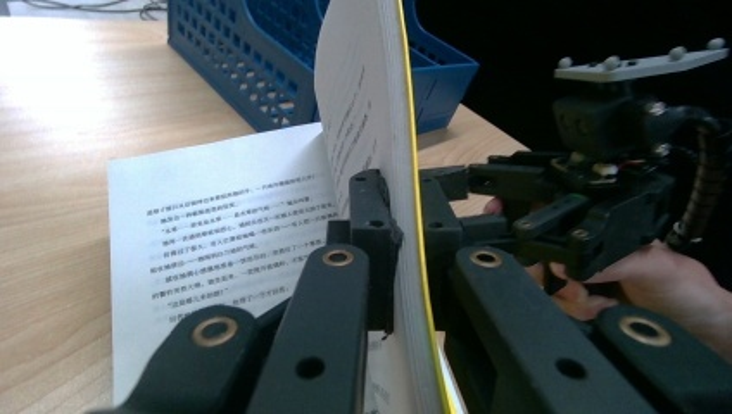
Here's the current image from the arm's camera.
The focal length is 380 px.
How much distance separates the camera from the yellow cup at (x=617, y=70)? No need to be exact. no yellow cup visible
The spot at pixel (x=461, y=94) and the spot at pixel (x=384, y=235): which of them is farther from the lens? the spot at pixel (x=461, y=94)
Where in the image can you see a printed white page? (x=216, y=233)
